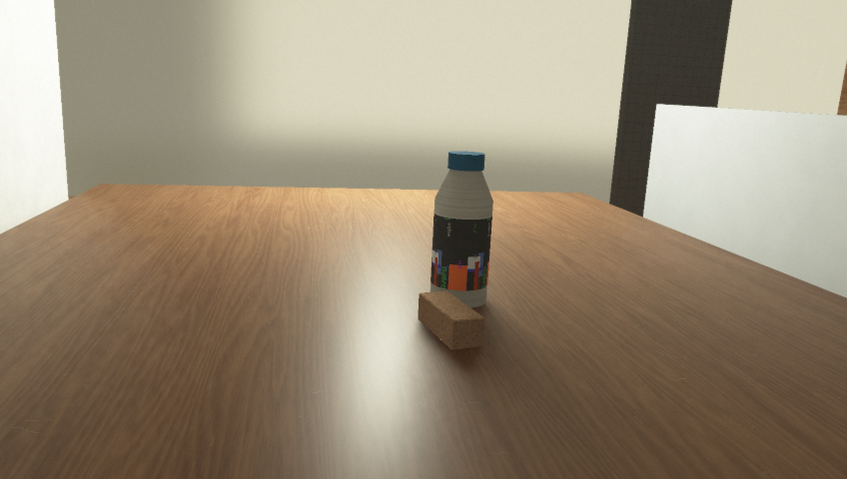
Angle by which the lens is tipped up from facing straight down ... 77 deg
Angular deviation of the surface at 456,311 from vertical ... 90 deg
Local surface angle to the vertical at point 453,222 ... 1 deg
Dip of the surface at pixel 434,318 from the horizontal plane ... 90 deg
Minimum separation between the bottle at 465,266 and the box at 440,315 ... 2.6 cm
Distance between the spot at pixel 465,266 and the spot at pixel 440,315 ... 7.9 cm
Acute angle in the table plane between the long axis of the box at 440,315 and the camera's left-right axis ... 68 deg
